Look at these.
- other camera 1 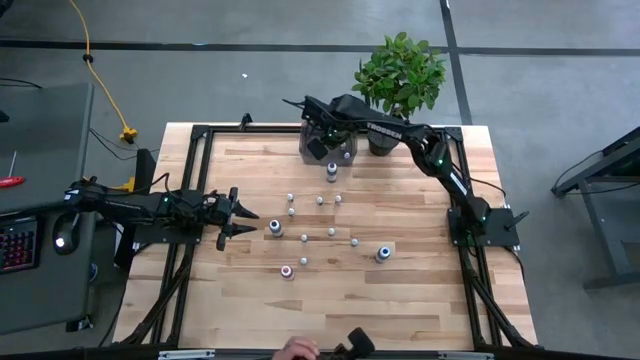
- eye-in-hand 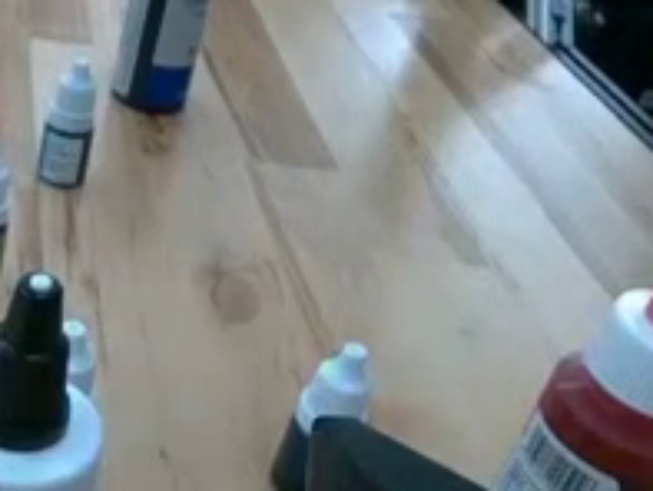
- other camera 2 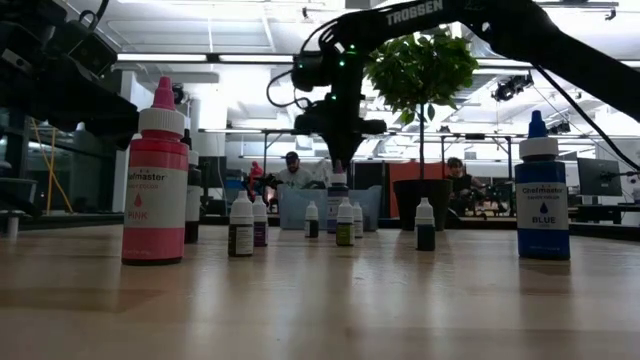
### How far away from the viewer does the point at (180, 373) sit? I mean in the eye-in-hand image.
32.8 cm

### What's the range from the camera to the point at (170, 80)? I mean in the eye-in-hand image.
46.7 cm

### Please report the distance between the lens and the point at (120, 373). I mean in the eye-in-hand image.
31.9 cm

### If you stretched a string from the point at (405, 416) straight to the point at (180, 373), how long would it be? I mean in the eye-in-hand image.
7.1 cm

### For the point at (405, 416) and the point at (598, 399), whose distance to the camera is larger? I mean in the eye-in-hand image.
The point at (405, 416)

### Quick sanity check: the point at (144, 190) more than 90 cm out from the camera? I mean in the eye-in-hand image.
No

